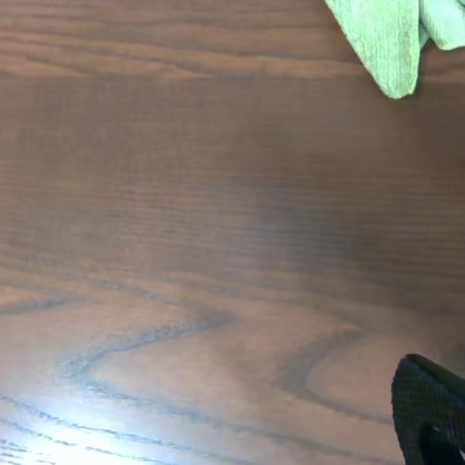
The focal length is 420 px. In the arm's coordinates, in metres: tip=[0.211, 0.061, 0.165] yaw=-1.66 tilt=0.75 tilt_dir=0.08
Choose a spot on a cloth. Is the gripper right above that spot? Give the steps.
Cloth: pixel (388, 26)
Spot straight below the gripper: (232, 373)
Error right in the picture ≈ 0.111 m
Error up in the picture ≈ 0.219 m
Picture right, in the arm's axes = (cos(yaw), sin(yaw)) = (cos(-1.66), sin(-1.66)) = (-0.089, -0.996)
Picture up, in the arm's axes = (-sin(yaw), cos(yaw)) = (0.996, -0.089)
Move = error right × picture right + error up × picture up = 0.111 × (-0.089, -0.996) + 0.219 × (0.996, -0.089) = (0.208, -0.130) m
Goal = tip + move = (0.211, 0.061) + (0.208, -0.130) = (0.419, -0.069) m
Distance to move = √(0.208² + (-0.130)²) = 0.245 m
Lined up (within 0.02 m)? 0.245 ≥ 0.02, so no
